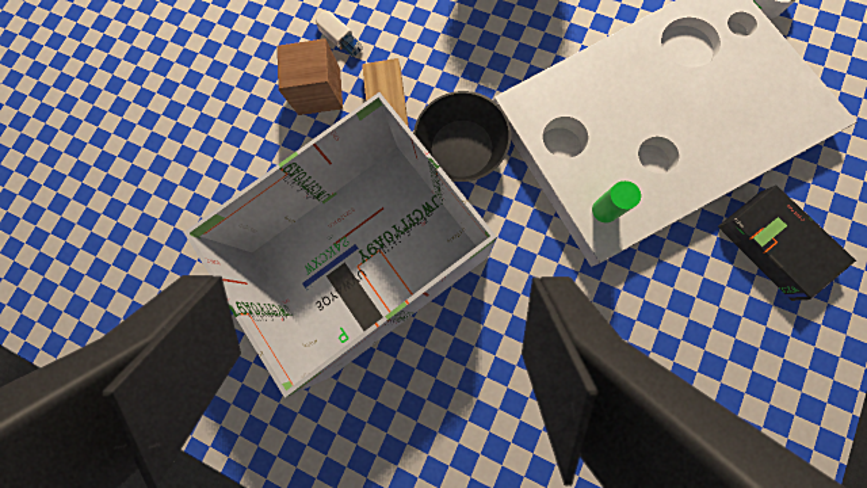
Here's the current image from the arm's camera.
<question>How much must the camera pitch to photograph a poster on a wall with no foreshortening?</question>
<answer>78°</answer>
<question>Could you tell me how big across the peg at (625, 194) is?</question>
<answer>1.9 cm</answer>
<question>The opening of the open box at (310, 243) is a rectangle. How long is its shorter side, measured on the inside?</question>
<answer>11.4 cm</answer>
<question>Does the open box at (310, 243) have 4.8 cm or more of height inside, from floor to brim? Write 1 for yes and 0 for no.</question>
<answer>1</answer>
